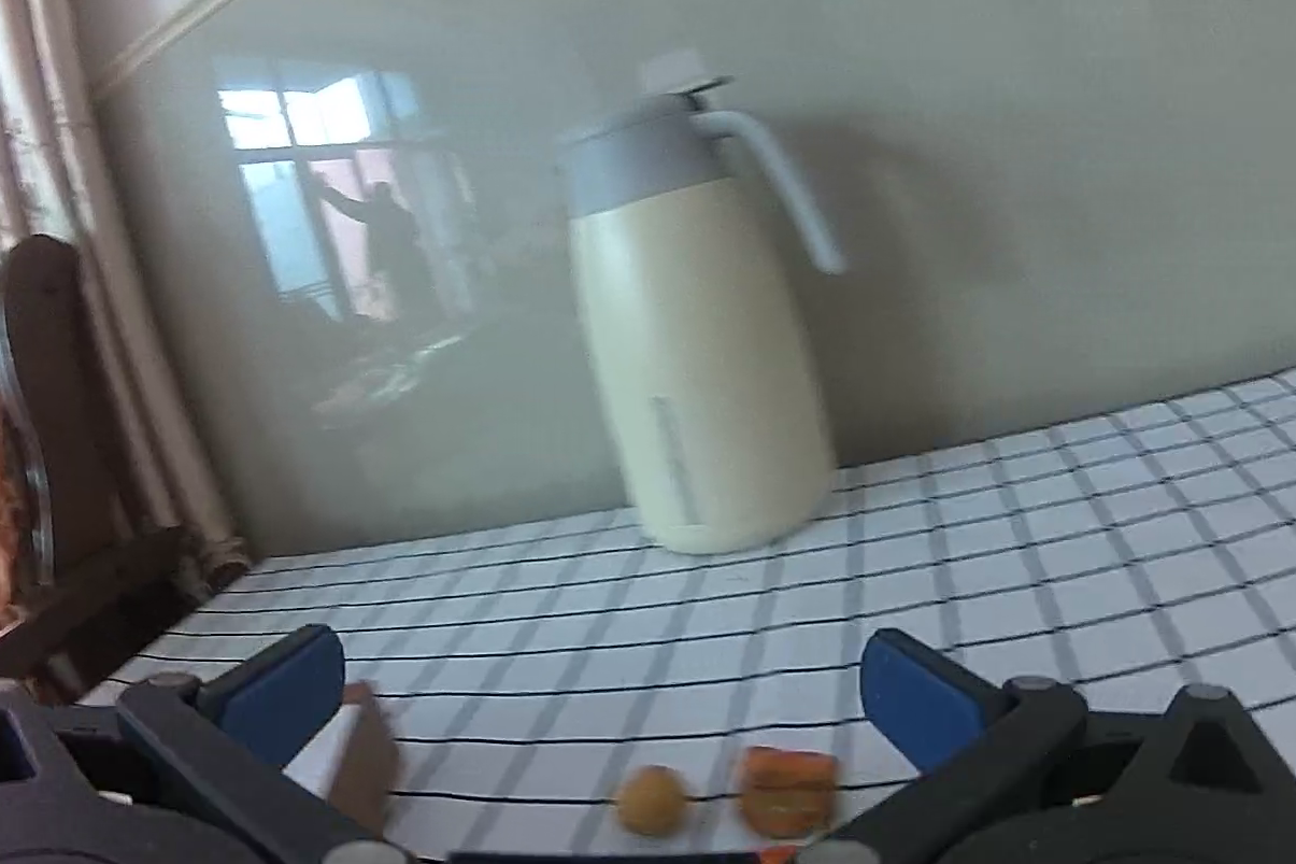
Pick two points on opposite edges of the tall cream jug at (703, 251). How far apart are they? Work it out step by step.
True size ≈ 27.0 cm
Endpoints: (669, 95), (768, 540)
Size in the image = √((768 − 669)² + (540 − 95)²) = 456 px
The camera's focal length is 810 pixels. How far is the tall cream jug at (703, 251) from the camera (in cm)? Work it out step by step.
Distance from the camera = focal length × true size ÷ size in the image = 810 × 27.0 ÷ 456 = 48.0 cm
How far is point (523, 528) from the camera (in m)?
0.636
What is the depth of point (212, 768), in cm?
6.8
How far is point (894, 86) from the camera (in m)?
0.492
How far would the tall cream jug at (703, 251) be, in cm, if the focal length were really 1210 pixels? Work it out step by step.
Distance from the camera = focal length × true size ÷ size in the image = 1210 × 27.0 ÷ 456 = 71.6 cm
